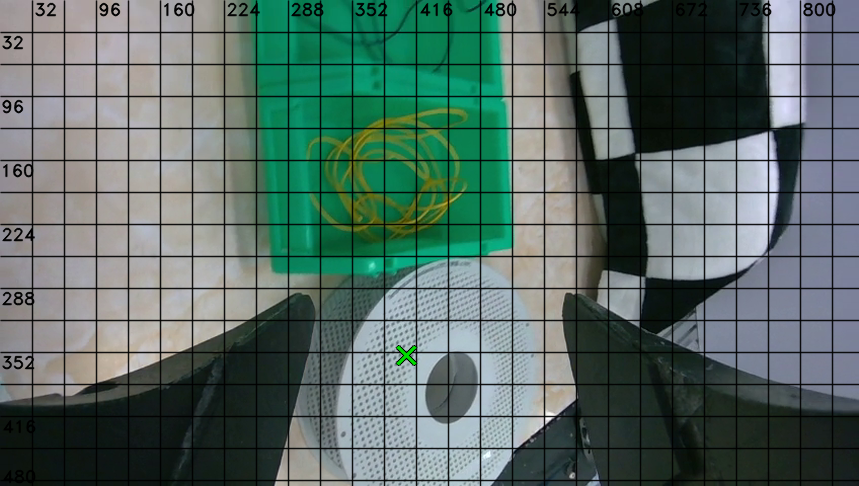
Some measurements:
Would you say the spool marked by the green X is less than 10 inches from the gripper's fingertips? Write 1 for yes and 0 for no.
1
